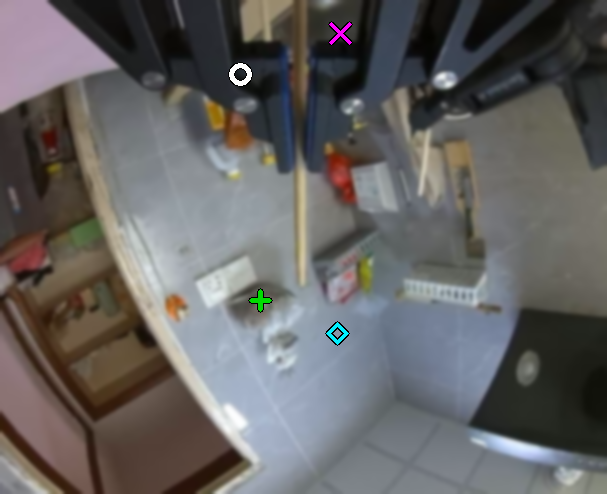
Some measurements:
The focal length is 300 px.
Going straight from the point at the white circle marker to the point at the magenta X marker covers 75.2 centimetres.
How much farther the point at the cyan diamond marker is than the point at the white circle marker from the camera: 102.8 centimetres.
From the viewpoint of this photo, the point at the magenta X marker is 61.7 centimetres away.
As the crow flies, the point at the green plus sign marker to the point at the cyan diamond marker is 43.1 centimetres.
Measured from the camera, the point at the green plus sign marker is 79.2 centimetres away.
